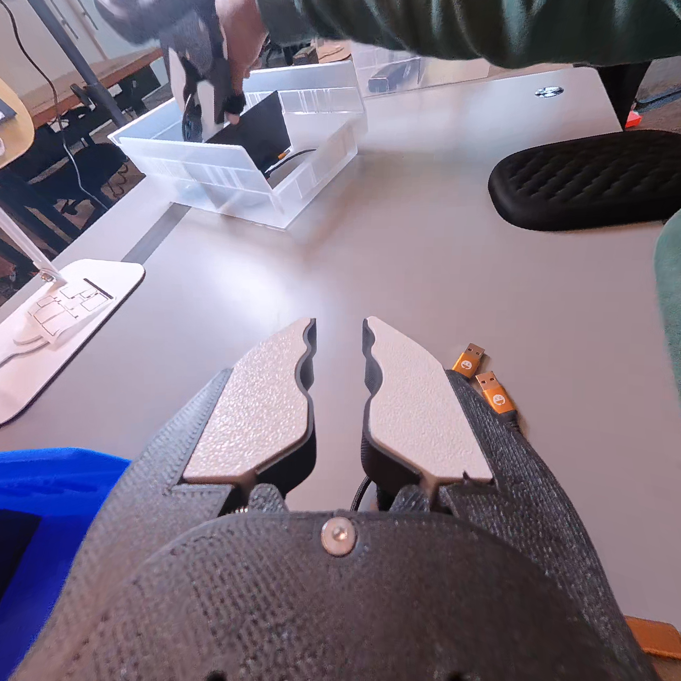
[INFO] distance camera to point column 625, row 363: 19.3 cm
[INFO] point column 504, row 316 distance from lens: 23.2 cm
[INFO] far object point column 245, row 453 vs point column 116, row 60: point column 116, row 60
[INFO] depth reading for point column 376, row 165: 40.7 cm
[INFO] distance from point column 116, row 60 to point column 376, row 165: 227.1 cm
